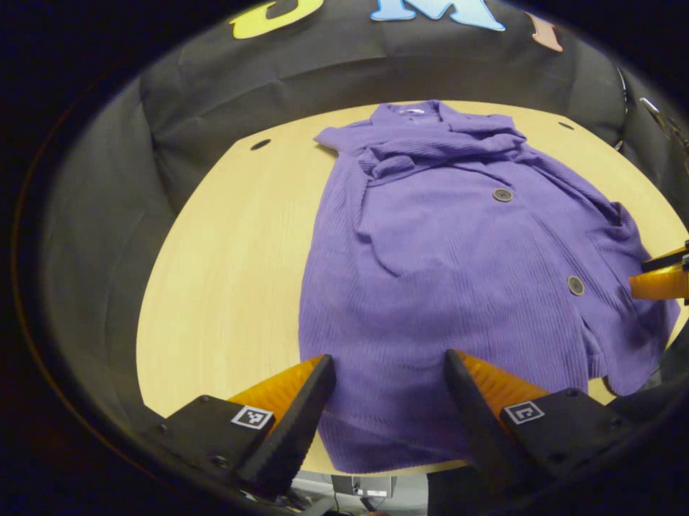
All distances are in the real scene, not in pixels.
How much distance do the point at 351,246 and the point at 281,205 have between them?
0.488ft

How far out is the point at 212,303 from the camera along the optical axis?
23.2 cm

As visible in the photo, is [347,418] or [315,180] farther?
[315,180]

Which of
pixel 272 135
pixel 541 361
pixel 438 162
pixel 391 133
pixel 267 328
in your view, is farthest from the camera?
pixel 272 135

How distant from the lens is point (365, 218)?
22.4 centimetres

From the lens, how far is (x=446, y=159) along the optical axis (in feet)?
0.777

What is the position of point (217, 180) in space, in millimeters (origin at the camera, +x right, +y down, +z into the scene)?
(-311, -205, 456)

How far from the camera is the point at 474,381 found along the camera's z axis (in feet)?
0.291

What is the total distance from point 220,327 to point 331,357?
139 millimetres

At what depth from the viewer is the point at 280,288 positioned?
8.47 inches

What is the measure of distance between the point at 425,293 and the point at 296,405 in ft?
0.405

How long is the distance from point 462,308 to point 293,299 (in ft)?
0.468

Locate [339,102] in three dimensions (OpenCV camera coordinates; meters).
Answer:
(-0.041, -0.523, 0.538)

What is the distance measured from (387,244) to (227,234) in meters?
0.232

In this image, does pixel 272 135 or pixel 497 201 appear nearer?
pixel 497 201

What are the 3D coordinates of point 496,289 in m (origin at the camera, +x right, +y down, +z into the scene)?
(0.114, 0.028, 0.144)

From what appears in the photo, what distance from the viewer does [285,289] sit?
0.212m

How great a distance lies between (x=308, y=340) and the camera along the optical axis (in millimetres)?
166

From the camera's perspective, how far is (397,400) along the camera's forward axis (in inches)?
4.79

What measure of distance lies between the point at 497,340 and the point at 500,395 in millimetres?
65

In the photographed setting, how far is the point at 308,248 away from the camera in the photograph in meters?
0.236

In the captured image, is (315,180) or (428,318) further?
(315,180)

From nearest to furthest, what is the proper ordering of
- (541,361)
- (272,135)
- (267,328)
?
(541,361) < (267,328) < (272,135)
